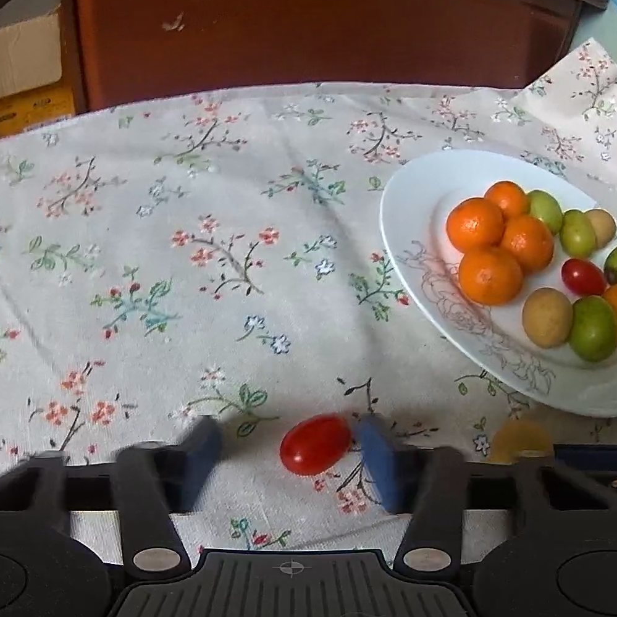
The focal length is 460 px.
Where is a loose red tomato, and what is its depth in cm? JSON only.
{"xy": [315, 443], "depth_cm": 15.9}
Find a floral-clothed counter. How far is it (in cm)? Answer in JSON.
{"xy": [144, 270], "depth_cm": 21.9}
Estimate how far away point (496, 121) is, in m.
0.361
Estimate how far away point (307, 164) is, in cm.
28.7
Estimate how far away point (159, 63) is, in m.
0.279
